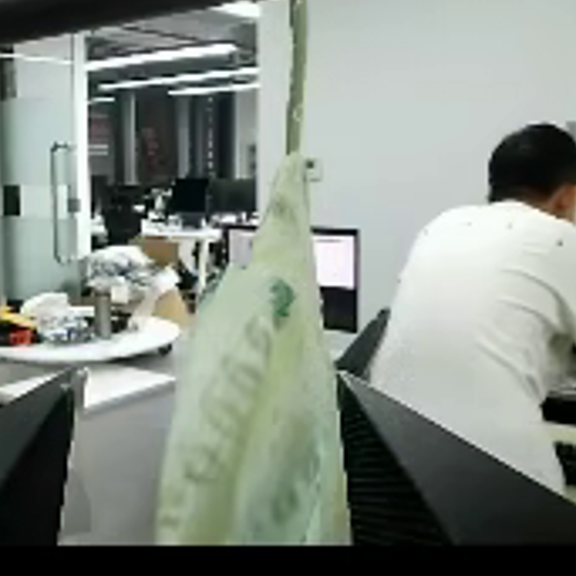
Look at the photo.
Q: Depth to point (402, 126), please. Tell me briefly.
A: Point (402, 126) sits 4206 millimetres from the camera.
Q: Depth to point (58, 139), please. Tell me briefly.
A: Point (58, 139) sits 5239 millimetres from the camera.
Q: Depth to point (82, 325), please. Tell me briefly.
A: Point (82, 325) sits 2363 millimetres from the camera.
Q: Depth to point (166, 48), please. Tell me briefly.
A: Point (166, 48) sits 5905 millimetres from the camera.
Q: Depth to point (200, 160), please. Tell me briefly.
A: Point (200, 160) sits 5939 millimetres from the camera.
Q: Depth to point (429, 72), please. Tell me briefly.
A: Point (429, 72) sits 4147 millimetres from the camera.
